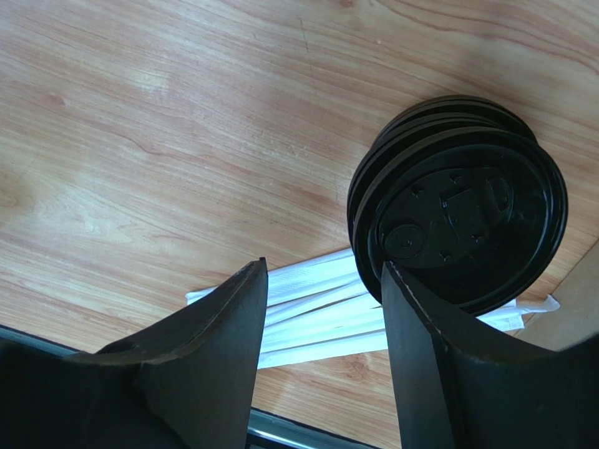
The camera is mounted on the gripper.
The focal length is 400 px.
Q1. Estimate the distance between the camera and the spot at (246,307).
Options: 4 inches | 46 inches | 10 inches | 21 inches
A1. 4 inches

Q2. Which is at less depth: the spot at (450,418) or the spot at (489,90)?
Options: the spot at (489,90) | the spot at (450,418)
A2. the spot at (450,418)

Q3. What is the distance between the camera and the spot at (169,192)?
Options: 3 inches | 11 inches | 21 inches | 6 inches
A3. 11 inches

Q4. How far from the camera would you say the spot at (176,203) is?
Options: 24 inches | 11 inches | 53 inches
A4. 11 inches

